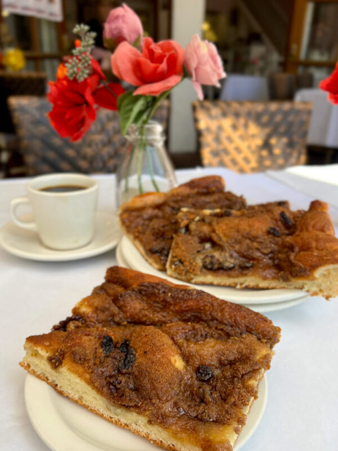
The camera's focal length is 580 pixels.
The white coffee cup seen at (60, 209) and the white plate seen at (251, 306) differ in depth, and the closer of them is the white plate.
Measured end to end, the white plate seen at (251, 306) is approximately one hundred seventy millimetres.
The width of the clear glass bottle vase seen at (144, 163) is sixty-one millimetres.
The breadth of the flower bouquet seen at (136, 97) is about one hundred ninety-four millimetres.
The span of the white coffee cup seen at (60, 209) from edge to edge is eighty-seven millimetres.
